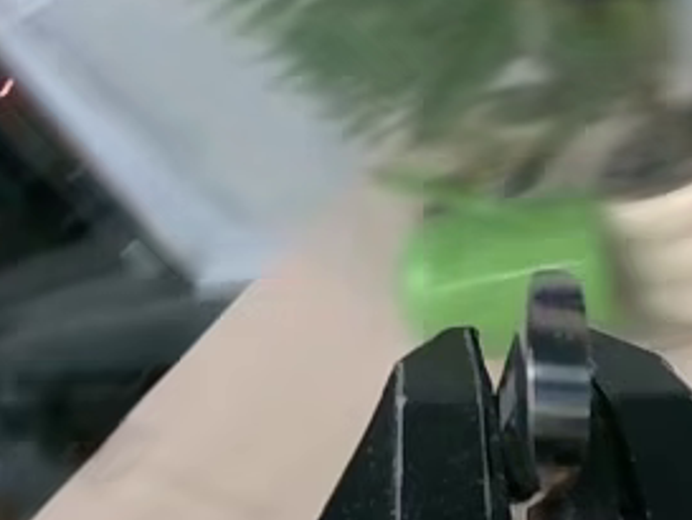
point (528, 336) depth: 7.2 cm
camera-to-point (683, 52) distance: 37.3 cm
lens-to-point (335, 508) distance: 7.0 cm
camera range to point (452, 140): 39.0 cm
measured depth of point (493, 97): 37.4 cm
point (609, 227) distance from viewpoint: 41.1 cm
